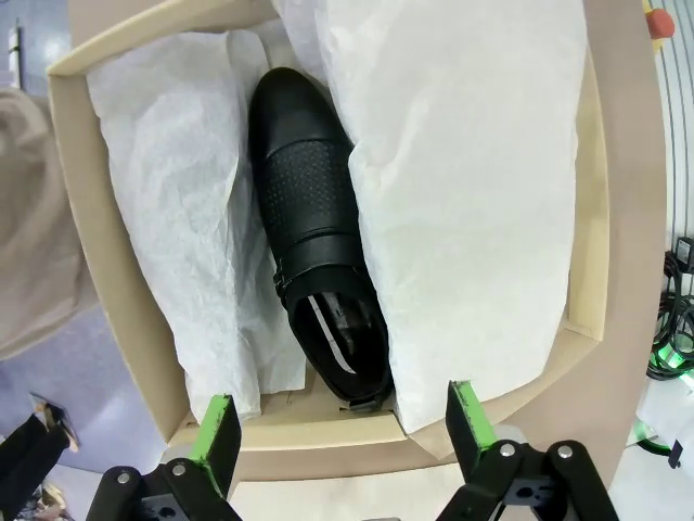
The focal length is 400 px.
Input: which one closer to camera, the spot at (645, 195) or the spot at (532, 436)?
Output: spot at (645, 195)
Input: Which is nearest the camera out of the spot at (198, 138) and the spot at (569, 504)?
Output: spot at (569, 504)
Input: Need depth of the spot at (473, 236) from the camera. Answer in cm. Roughly is fine.
Output: 20
Input: Between the spot at (261, 27) and the spot at (598, 368), which is at greater depth?
Output: spot at (598, 368)
Input: How far is it from the spot at (569, 504) over to the spot at (473, 236) (cm)? Roughly is fine.
Output: 15
